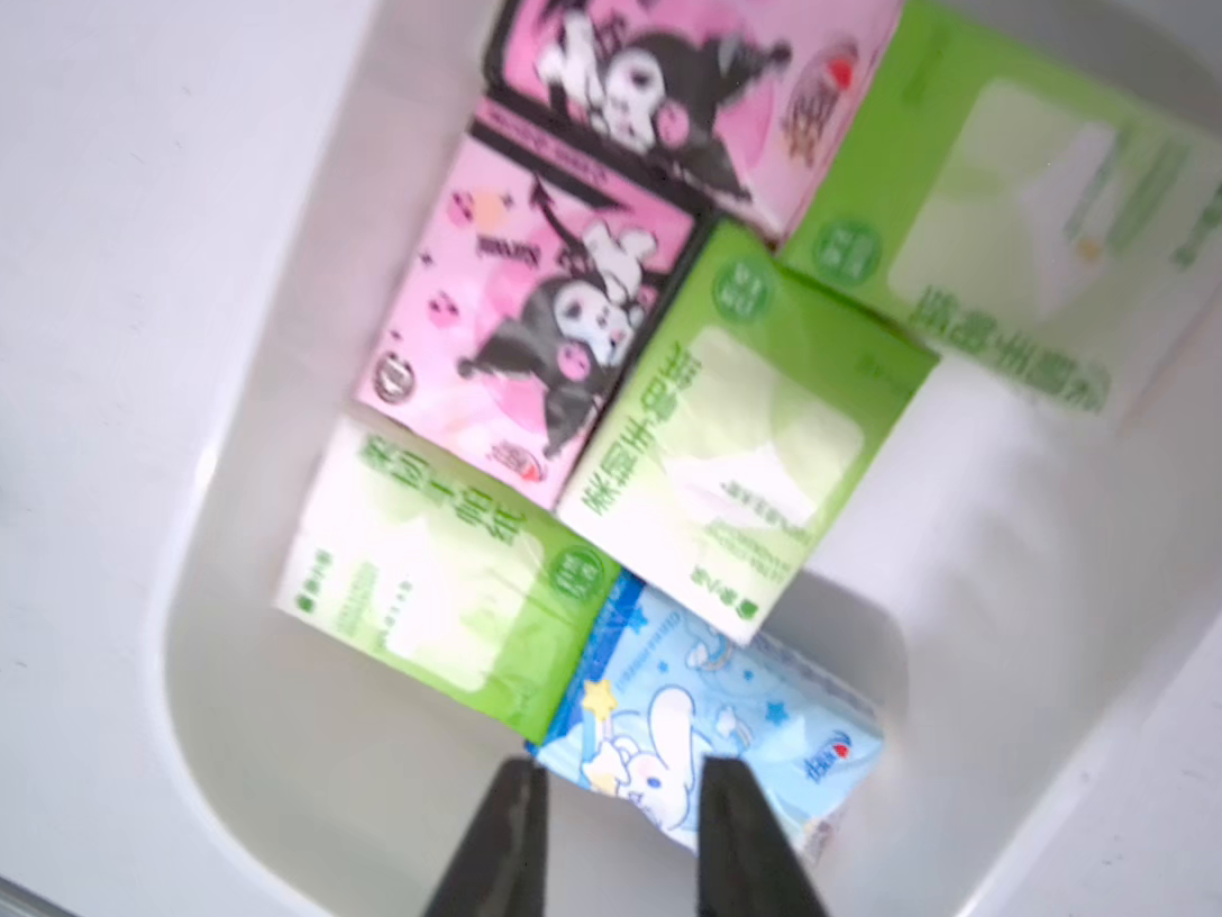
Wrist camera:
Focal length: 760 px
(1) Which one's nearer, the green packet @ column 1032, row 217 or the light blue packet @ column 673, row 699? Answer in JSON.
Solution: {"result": "green packet"}
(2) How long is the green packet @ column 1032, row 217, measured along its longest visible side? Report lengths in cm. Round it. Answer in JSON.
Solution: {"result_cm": 7}
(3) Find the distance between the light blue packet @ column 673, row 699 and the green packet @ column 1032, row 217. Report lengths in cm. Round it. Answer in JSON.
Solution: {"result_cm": 12}
